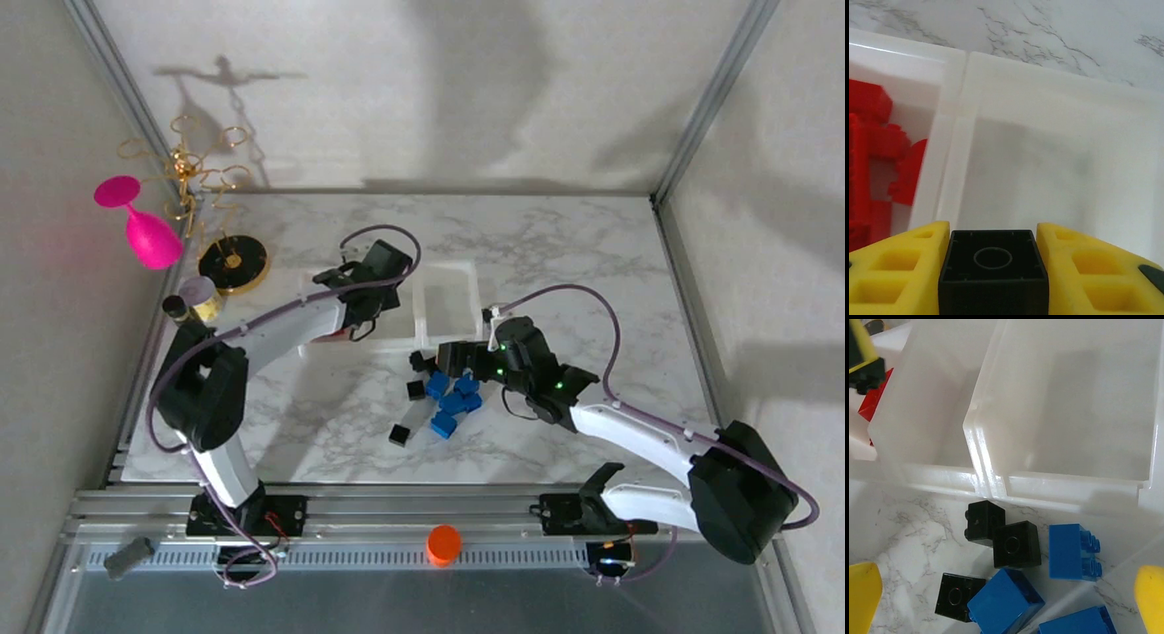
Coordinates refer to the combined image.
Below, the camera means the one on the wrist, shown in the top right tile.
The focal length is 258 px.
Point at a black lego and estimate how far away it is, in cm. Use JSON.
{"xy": [992, 262], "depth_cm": 8.0}
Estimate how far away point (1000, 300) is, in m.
0.069
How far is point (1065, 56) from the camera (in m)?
0.235
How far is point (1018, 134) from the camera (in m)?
0.213
